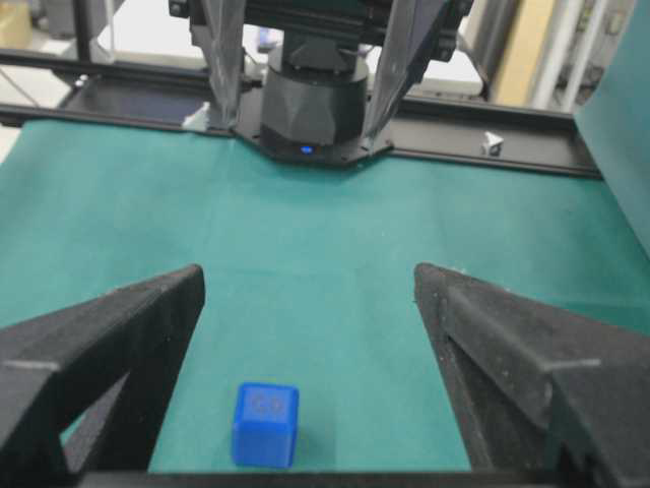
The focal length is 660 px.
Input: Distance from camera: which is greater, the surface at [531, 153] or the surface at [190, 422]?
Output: The surface at [531, 153].
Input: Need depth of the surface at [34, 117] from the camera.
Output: 688mm.
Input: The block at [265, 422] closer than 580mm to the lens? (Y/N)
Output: Y.
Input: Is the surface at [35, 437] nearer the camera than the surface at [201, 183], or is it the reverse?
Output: The surface at [35, 437].
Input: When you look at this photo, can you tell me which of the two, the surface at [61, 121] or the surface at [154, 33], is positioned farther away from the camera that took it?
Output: The surface at [154, 33].
